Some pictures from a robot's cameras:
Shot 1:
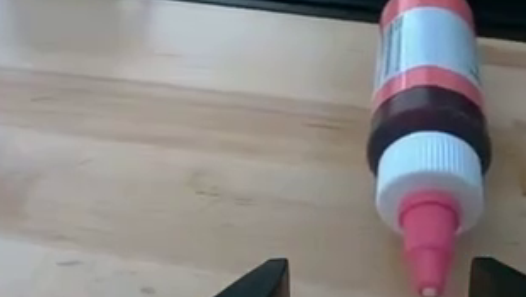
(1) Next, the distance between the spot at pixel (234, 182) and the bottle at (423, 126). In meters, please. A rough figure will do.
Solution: ~0.06 m
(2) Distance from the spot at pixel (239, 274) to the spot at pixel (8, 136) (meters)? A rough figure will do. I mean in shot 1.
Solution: ~0.09 m
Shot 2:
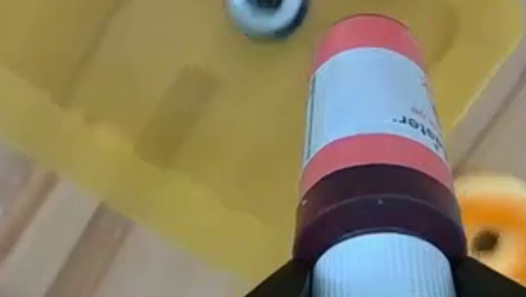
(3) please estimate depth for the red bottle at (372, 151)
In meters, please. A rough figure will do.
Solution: ~0.11 m
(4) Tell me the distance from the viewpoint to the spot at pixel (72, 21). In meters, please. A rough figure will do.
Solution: ~0.32 m
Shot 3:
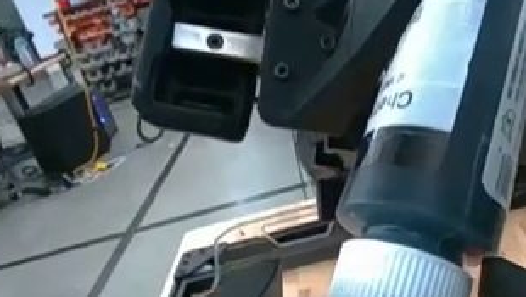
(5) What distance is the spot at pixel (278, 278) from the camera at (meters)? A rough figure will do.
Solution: ~0.10 m
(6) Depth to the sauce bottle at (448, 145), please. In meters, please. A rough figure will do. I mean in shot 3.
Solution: ~0.10 m
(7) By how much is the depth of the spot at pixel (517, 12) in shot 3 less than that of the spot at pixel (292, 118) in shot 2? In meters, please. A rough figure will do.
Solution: 0.21 m
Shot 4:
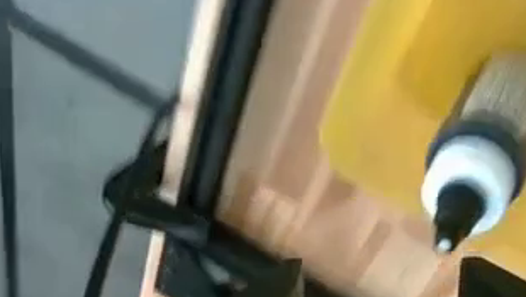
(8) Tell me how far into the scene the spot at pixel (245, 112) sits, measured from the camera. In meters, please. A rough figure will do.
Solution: ~0.32 m
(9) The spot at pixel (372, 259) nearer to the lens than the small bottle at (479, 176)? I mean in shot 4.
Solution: No
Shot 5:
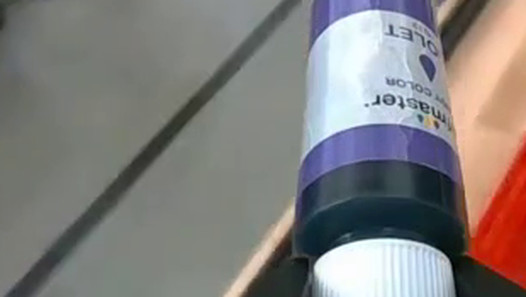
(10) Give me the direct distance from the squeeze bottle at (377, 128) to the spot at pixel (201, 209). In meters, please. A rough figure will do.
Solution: ~1.49 m
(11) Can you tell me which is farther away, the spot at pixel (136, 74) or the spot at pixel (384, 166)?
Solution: The spot at pixel (136, 74)
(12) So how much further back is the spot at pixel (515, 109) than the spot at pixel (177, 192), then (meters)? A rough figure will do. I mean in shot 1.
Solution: ~0.03 m
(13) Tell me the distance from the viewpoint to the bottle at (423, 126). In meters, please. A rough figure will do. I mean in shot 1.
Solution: ~0.14 m
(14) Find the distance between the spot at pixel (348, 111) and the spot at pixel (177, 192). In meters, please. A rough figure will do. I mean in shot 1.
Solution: ~0.07 m
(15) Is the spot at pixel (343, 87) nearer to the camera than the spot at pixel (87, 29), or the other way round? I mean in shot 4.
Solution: The spot at pixel (343, 87)
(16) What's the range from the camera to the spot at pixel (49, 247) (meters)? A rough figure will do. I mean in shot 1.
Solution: ~0.15 m
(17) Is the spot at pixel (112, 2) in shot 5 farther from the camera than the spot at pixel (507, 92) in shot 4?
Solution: Yes
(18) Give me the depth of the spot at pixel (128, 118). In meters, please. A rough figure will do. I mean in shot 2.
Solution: ~0.33 m
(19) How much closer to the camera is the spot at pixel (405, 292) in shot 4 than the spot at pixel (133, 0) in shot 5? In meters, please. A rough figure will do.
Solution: 2.09 m
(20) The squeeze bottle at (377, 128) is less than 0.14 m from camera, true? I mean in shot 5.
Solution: Yes
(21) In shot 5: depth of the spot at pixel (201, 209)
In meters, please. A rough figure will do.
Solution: ~1.57 m
